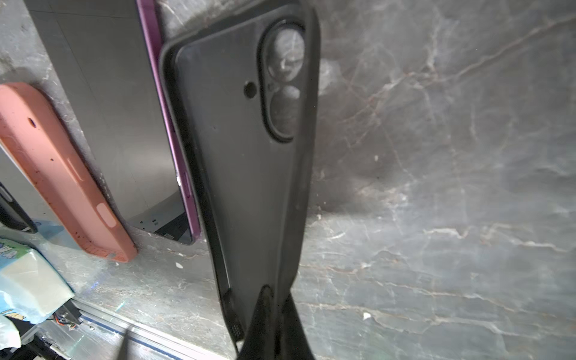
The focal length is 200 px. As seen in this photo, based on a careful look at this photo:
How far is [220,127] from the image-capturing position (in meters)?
0.10

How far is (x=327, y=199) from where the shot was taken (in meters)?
0.11

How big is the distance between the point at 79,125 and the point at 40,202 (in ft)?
0.45

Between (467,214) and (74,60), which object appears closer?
(467,214)

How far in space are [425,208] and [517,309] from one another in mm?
74

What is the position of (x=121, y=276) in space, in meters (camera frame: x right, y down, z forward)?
(-0.185, 0.106, 0.238)

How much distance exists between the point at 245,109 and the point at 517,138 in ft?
0.34

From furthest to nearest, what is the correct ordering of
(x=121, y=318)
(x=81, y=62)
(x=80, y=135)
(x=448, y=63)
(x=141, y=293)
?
1. (x=121, y=318)
2. (x=141, y=293)
3. (x=80, y=135)
4. (x=81, y=62)
5. (x=448, y=63)

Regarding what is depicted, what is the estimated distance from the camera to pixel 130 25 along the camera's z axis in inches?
3.63

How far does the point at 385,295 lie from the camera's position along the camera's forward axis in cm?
12.6

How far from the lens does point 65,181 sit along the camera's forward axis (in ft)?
0.56

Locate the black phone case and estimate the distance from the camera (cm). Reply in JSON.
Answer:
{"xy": [243, 155], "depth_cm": 10.7}

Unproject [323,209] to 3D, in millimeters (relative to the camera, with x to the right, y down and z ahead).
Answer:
(25, 15, 110)

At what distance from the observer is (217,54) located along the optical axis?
0.09 m

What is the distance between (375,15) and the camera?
6.8 centimetres

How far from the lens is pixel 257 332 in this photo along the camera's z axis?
0.07 metres

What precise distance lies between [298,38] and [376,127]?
1.78 inches

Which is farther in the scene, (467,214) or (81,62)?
(81,62)
